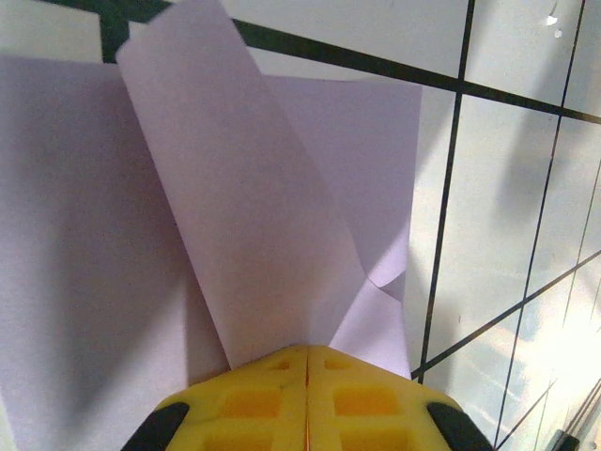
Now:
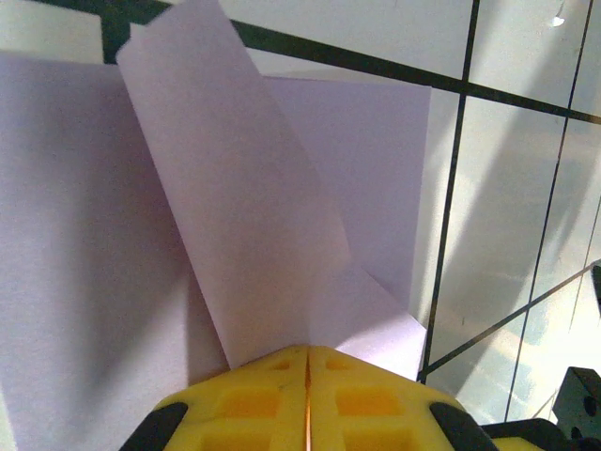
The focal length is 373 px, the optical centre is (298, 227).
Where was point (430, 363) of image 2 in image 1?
[427, 360]
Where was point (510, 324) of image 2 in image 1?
[505, 321]
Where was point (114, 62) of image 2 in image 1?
[113, 61]
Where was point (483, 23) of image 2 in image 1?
[478, 22]
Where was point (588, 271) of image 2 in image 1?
[580, 267]
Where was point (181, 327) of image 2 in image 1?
[181, 328]
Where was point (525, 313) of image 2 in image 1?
[519, 310]
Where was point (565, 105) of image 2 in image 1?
[558, 103]
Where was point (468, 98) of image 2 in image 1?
[464, 96]
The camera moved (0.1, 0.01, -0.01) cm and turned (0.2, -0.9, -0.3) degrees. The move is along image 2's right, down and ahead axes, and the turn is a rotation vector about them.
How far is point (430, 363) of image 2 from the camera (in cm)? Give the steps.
In image 1: (427, 360)
Lens distortion: small
Without the rotation = (427, 360) rotated by (-0.2, 0.9, 0.3) degrees = (433, 363)
Shift in x = 433 - 430 = 3 px, too small to triangulate
Estimated depth ~ 13.9 cm
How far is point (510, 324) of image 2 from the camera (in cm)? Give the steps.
In image 1: (505, 321)
Lens distortion: small
Without the rotation = (505, 321) rotated by (-0.2, 0.9, 0.3) degrees = (512, 324)
Shift in x = 512 - 510 = 2 px, too small to triangulate
Estimated depth ~ 18.7 cm
